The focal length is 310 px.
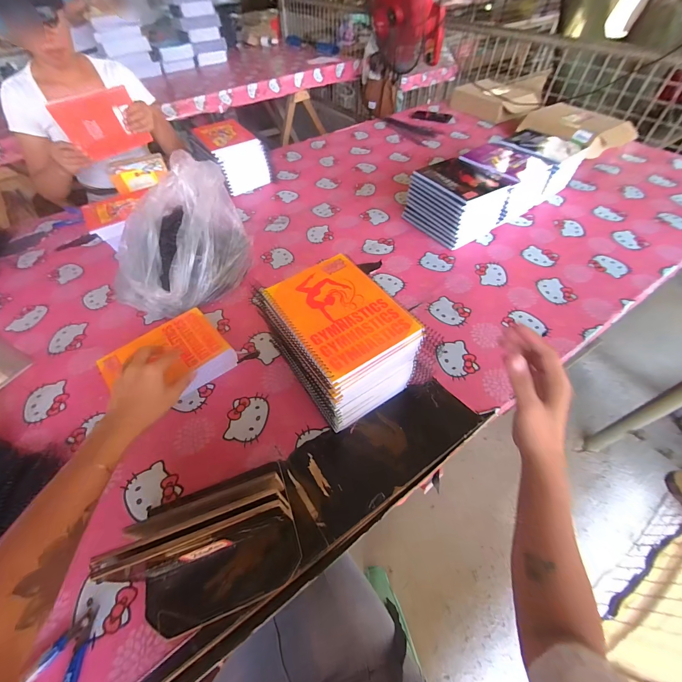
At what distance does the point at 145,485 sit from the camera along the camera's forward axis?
48.9 cm

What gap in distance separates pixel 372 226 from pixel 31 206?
2266mm

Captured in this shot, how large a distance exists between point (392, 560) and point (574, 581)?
105.2cm

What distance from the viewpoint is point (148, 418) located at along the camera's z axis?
0.428 m

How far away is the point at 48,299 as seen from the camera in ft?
2.508

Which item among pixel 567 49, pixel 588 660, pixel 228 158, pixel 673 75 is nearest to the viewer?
pixel 588 660

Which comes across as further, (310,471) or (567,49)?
(567,49)

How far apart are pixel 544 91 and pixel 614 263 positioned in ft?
3.764

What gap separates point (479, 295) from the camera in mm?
723

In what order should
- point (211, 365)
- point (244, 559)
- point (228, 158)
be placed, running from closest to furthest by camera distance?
point (244, 559)
point (211, 365)
point (228, 158)

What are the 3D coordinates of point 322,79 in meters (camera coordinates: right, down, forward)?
(-0.128, -1.781, 2.107)

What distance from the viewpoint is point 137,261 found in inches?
25.35

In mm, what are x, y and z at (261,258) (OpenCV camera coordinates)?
(-211, -218, 822)

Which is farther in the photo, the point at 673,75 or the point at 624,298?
the point at 673,75

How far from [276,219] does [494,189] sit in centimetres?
61.2

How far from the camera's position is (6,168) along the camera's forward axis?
5.197 feet

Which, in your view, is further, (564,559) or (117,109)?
(117,109)

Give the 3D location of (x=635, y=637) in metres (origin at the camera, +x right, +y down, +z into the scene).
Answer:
(0.875, 0.880, 0.919)

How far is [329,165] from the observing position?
1166 mm

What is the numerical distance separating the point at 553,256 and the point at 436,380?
1.692ft

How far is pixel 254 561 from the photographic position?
0.418m

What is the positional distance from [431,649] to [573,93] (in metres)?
2.242

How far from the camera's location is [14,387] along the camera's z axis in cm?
61.2
